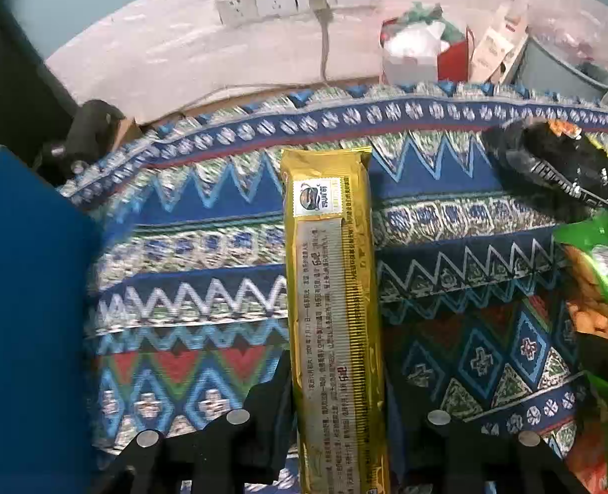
Seen from the camera, point column 143, row 425 lies at a depth of 12.5 centimeters.
The camera sees point column 476, row 271 at a depth of 15.5 centimeters.
The depth at point column 294, row 65 is 68.0 centimeters.
Point column 361, row 149 is at a depth of 13.1 centimeters.
Of point column 418, row 310 and point column 210, row 114, the one nearer the lens is point column 418, row 310.
